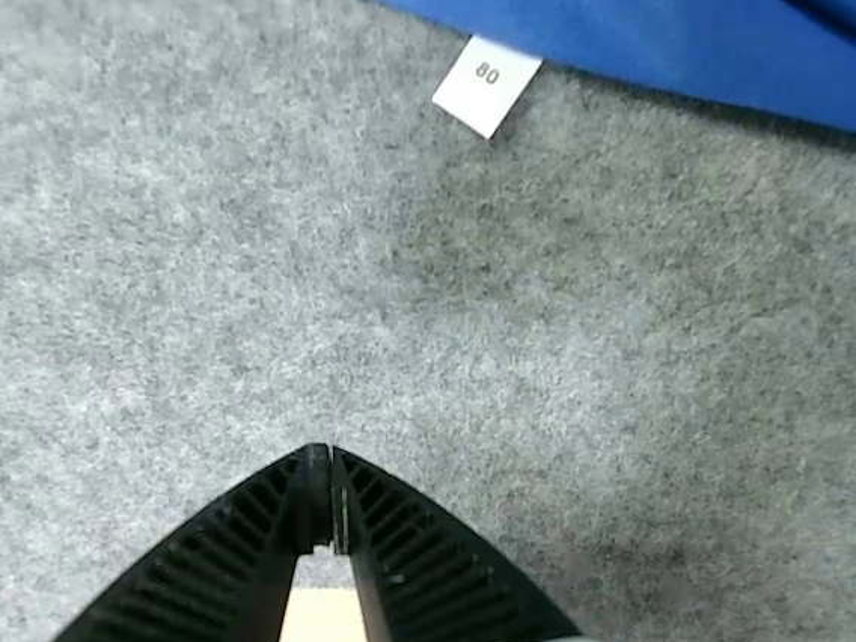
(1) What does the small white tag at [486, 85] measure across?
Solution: The small white tag at [486, 85] has a width of 14 millimeters.
